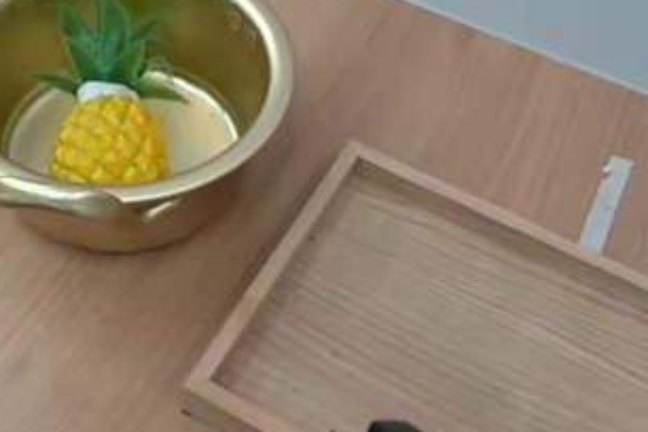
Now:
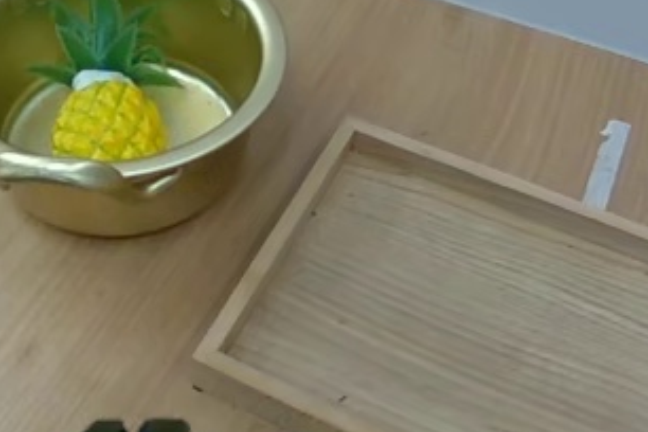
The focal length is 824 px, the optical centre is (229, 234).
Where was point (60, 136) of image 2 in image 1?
[62, 151]
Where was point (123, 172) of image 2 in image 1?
[123, 198]
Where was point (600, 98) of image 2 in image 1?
[604, 132]
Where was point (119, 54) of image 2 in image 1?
[125, 67]
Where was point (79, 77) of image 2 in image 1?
[84, 89]
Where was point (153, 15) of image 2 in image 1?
[161, 24]
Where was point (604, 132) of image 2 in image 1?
[606, 168]
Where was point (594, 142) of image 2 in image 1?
[594, 179]
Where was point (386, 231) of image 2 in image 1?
[383, 262]
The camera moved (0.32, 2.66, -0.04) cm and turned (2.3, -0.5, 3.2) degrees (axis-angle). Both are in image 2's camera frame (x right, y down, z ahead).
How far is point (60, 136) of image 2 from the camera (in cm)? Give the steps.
Same point in image 1: (62, 151)
Lens distortion: small
Corrected for the turn = (62, 151) rotated by (-2.3, 0.5, -3.2) degrees = (67, 194)
Disparity in y = 194 − 136 = 58 px
Pixels from centre = 194 − 234 = -40 px
Depth = (focal length × move down − pixels from centre × move ahead) / disparity = (824 × 2.66 − (-40) × (-0.04)) / 58 = (2191.84 − 1.6) / 58 = 2190.24 / 58 = 37.8 cm
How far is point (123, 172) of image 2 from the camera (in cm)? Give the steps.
Same point in image 1: (123, 198)
Lens distortion: small
Corrected for the turn = (123, 198) rotated by (-2.3, 0.5, -3.2) degrees = (129, 237)
Disparity in y = 237 − 172 = 65 px
Pixels from centre = 237 − 234 = 3 px
Depth = (focal length × move down − pixels from centre × move ahead) / disparity = (824 × 2.66 − 3 × (-0.04)) / 65 = (2191.84 − (-0.12)) / 65 = 2191.96 / 65 = 33.7 cm
